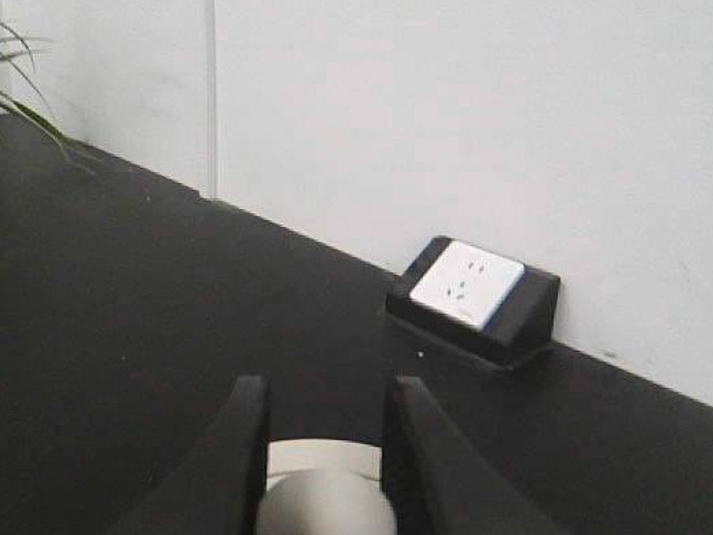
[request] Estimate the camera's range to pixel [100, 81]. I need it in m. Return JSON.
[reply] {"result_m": 1.179}
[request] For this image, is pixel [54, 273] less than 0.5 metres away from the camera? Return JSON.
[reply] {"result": false}
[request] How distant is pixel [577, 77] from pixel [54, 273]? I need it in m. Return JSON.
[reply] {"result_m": 0.575}
